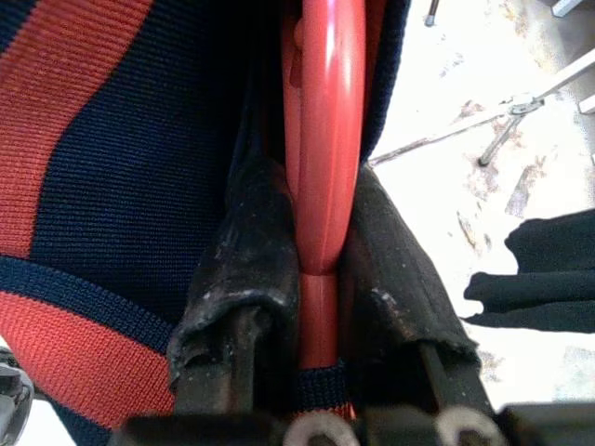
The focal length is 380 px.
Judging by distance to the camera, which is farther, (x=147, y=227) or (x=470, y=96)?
(x=470, y=96)

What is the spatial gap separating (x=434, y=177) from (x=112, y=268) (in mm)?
952

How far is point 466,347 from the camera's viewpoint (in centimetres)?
5.9

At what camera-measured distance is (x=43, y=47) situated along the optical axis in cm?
6.7

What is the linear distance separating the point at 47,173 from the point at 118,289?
0.03 meters

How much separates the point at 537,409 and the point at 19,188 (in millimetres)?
103

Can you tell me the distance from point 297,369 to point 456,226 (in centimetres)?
95.0

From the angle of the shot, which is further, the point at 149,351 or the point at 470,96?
the point at 470,96

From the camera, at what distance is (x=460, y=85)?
41.27 inches

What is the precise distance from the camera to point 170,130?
8.8 centimetres

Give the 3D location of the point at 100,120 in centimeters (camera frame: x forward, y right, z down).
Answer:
(7.7, -4.0, -2.0)

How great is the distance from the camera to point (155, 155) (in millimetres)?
88

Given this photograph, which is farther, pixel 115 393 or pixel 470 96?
pixel 470 96

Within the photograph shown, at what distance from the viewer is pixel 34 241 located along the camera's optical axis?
8.1 cm

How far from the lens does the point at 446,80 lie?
1.04 meters

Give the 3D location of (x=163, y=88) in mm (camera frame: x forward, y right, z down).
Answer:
(83, -30, -29)

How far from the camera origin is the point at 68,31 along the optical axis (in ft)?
0.22

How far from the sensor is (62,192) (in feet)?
0.27

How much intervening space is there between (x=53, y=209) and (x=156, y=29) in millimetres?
45

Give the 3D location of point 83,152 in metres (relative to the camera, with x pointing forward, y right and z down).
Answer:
(0.080, -0.046, -0.014)

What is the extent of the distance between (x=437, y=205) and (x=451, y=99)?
0.32 m
